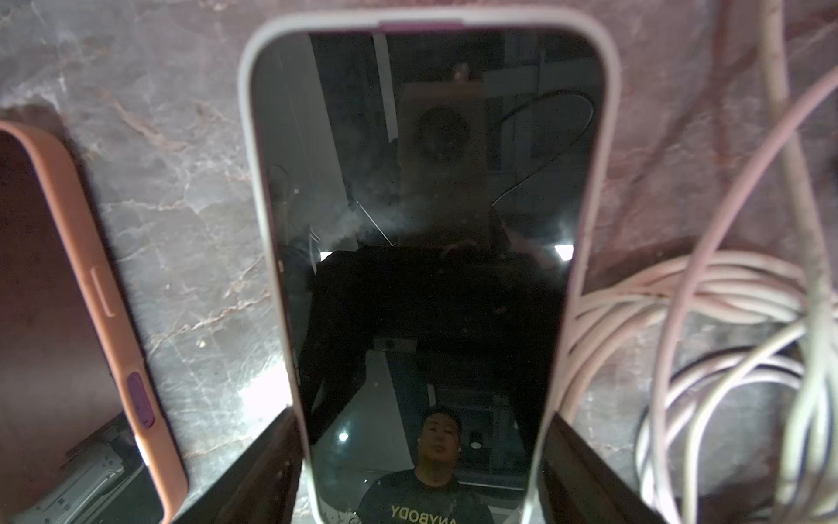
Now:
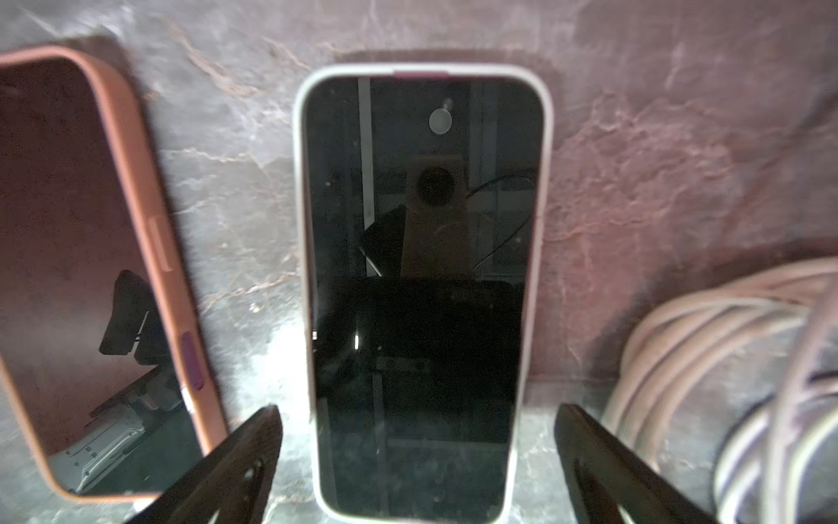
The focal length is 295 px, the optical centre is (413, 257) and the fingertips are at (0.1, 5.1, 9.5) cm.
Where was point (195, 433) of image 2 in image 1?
[148, 471]
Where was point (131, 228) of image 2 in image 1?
[73, 278]
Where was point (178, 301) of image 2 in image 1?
[123, 344]
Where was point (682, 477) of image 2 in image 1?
[609, 460]
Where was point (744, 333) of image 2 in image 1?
[630, 326]
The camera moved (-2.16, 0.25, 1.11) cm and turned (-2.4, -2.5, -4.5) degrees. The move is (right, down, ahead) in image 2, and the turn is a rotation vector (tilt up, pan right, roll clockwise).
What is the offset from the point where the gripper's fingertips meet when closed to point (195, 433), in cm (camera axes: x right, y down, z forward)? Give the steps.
In image 1: (148, 471)
Lens distortion: small
Without the rotation = (148, 471) rotated by (2.4, 2.5, 4.5) degrees = (163, 426)
Disparity in x = 163 - 195 = -32 px
Pixels from centre = 163 - 413 = -250 px
Depth = (focal length * move right - pixels from centre * move ahead) / disparity = (295 * (-2.16) - (-250) * 1.11) / (-32) = (-637.2 - (-277.5)) / (-32) = -359.7 / (-32) = 11.2 cm
Right of the camera ~ -8.3 cm
Down from the camera ~ 6.3 cm
From the fingertips = (right, down, depth) - fingertips = (-8.3, 6.3, 11.2) - (0.1, 5.1, 9.5) = (-8.4, 1.2, 1.7) cm
Between the fingers? no
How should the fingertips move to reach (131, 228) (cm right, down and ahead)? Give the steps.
In image 1: (73, 278)
Lens distortion: small
Without the rotation = (73, 278) rotated by (2.4, 2.5, 4.5) degrees = (102, 240)
Disparity in x = 102 - 131 = -29 px
Pixels from centre = 102 - 413 = -311 px
Depth = (focal length * move right - pixels from centre * move ahead) / disparity = (295 * (-2.16) - (-311) * 1.11) / (-29) = (-637.2 - (-345.21)) / (-29) = -291.99 / (-29) = 10.1 cm
Right of the camera = (x - centre x) * depth / focal length = (131 - 413) * 10.1 / 295 = -9.7 cm
Down from the camera = (y - centre y) * depth / focal length = (228 - 257) * 10.1 / 295 = -1.0 cm
From the fingertips = (right, down, depth) - fingertips = (-9.7, -1.0, 10.1) - (0.1, 5.1, 9.5) = (-9.8, -6.1, 0.6) cm
Between the fingers? no
